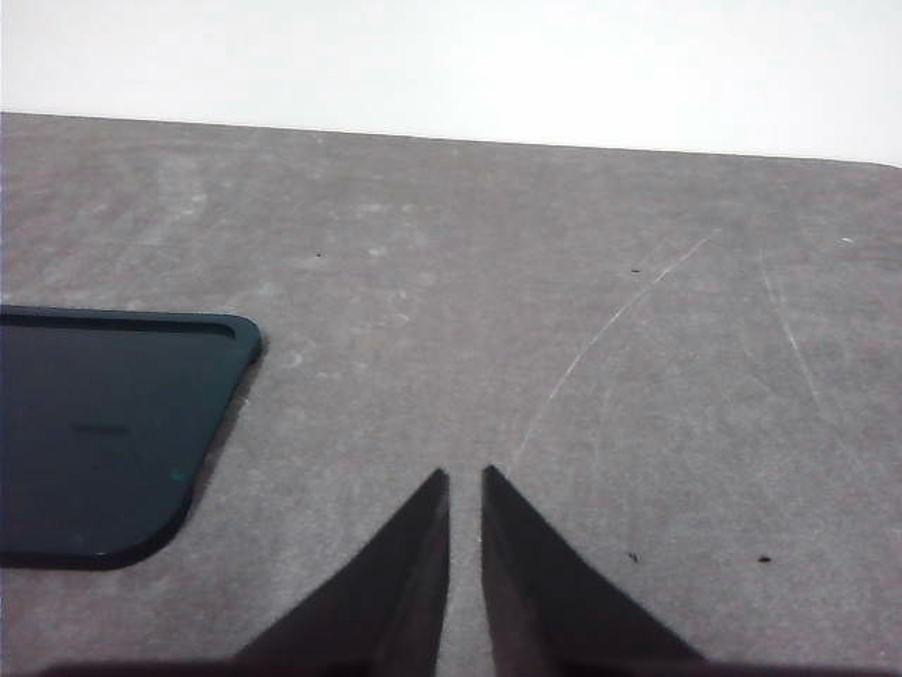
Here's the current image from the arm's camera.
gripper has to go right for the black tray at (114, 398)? No
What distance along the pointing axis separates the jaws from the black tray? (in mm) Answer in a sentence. It's 170 millimetres.
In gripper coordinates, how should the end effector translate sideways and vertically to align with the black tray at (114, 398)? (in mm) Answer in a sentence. Go 166 millimetres to the left and 66 millimetres down.
